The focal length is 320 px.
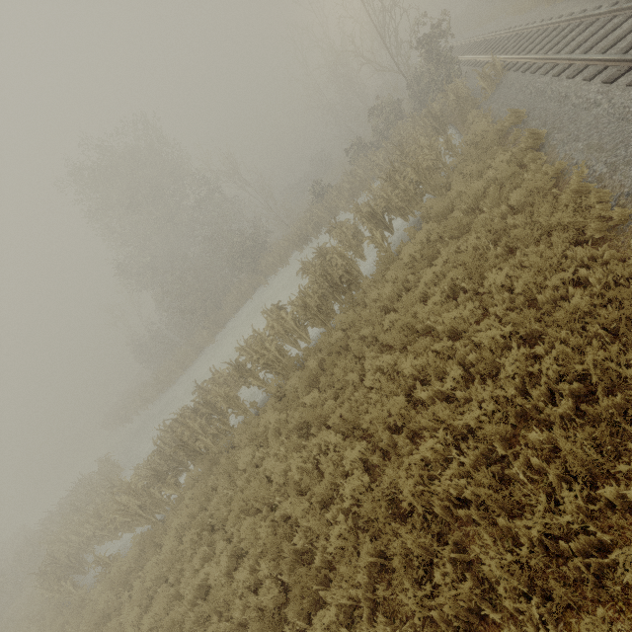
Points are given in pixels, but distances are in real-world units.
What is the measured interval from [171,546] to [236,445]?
314cm

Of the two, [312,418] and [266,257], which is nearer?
[312,418]

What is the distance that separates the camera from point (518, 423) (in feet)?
15.4

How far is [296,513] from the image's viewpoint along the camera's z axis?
6.34 metres

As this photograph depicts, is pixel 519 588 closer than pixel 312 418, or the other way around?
pixel 519 588

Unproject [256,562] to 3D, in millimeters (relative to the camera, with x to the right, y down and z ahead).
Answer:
(-1233, 5086, 6523)

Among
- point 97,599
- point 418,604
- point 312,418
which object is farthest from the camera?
point 97,599

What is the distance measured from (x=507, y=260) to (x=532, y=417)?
3.84m

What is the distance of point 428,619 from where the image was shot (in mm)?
3982

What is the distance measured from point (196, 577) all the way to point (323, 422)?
476 centimetres

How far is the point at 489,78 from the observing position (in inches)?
563

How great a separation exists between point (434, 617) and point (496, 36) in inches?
1113

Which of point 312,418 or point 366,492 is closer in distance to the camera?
point 366,492

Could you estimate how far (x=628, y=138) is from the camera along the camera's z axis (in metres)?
6.03

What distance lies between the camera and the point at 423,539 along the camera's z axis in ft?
13.4

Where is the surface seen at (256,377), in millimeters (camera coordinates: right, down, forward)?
(-2105, 2174, 11133)

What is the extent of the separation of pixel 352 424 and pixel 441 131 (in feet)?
52.4

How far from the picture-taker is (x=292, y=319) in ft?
41.9

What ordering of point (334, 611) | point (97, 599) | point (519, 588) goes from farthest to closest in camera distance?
point (97, 599), point (334, 611), point (519, 588)
